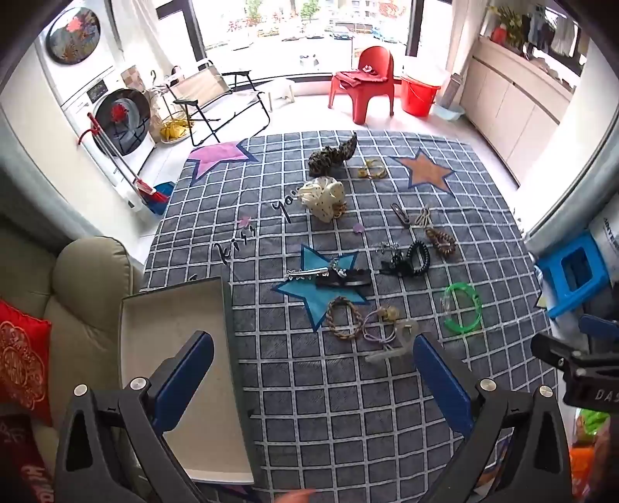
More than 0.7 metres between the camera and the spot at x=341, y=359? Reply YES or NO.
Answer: NO
